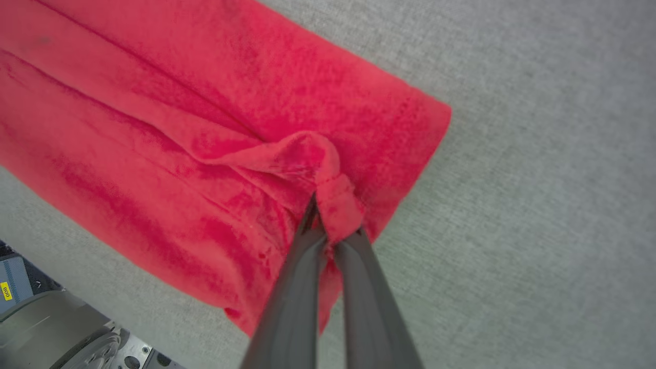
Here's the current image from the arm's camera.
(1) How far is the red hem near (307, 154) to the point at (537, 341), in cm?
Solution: roughly 13.7 centimeters
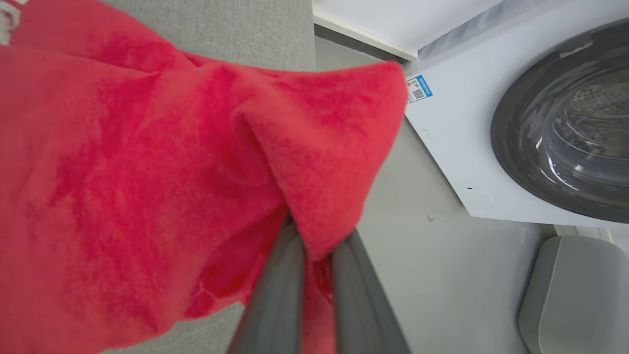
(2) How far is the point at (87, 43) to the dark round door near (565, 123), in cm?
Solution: roughly 76.2 centimeters
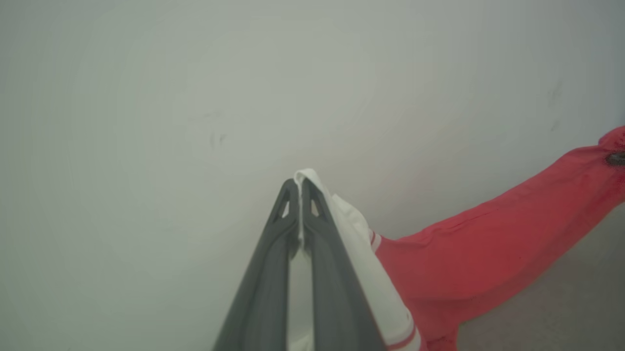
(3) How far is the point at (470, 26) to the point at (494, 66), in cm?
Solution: roughly 8.7 centimeters
